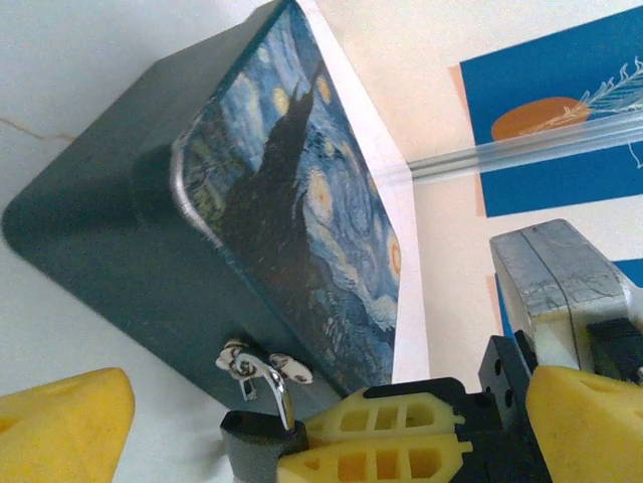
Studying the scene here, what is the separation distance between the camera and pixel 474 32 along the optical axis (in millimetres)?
507

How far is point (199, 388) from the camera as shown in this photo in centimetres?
18.5

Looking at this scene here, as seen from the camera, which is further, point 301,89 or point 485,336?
point 485,336

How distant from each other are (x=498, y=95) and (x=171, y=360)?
0.643 meters

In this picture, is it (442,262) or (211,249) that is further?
(442,262)

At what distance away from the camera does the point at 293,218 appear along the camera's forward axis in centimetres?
13.6

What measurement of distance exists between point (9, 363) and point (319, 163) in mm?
124

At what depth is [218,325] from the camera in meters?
0.129

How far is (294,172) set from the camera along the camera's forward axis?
0.141m

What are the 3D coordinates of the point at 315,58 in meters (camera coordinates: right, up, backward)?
(-0.003, 0.080, -0.174)

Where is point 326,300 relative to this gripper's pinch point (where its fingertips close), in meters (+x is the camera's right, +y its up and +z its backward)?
(0.000, 0.011, -0.058)

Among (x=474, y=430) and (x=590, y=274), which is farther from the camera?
(x=474, y=430)

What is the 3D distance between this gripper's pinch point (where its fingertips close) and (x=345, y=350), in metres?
0.069

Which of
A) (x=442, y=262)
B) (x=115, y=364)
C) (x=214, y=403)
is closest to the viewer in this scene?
(x=115, y=364)

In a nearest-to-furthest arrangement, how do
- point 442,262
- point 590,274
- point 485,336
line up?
point 590,274
point 485,336
point 442,262

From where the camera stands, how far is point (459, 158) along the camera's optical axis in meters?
0.801

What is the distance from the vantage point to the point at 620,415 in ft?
0.219

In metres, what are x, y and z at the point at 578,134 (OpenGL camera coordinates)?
(0.470, 0.192, -0.718)

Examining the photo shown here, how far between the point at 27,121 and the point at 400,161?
633 mm

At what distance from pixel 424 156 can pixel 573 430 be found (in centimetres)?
77.4

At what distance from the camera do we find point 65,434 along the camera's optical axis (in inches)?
2.85

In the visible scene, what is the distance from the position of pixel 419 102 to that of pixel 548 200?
322 mm

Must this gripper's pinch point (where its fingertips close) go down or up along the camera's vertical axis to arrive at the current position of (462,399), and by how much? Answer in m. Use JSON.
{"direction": "down", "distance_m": 0.024}

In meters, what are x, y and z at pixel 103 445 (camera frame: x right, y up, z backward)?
(-0.047, -0.044, -0.084)

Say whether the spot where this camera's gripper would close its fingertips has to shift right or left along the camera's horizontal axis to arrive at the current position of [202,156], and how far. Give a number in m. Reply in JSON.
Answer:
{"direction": "left", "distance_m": 0.031}

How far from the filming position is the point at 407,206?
69.7 centimetres

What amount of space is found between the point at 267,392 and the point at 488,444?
0.269 ft
